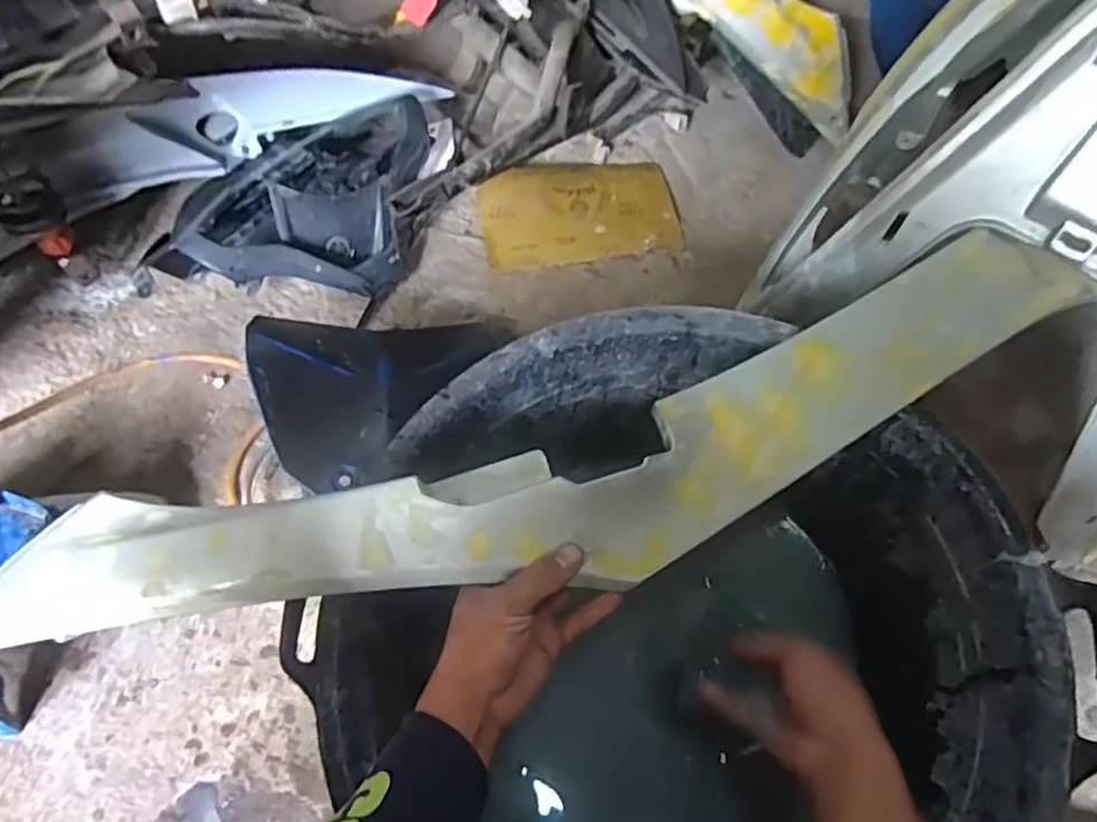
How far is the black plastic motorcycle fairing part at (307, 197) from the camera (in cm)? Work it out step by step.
Edge pixels: (146, 257), (402, 257)
True size ≈ 28.4 cm
Size in the image = 402 − 146 = 256 px
Focal length ≈ 700 px
Depth = focal length × true size ÷ size in the image = 700 × 28.4 ÷ 256 = 77.7 cm
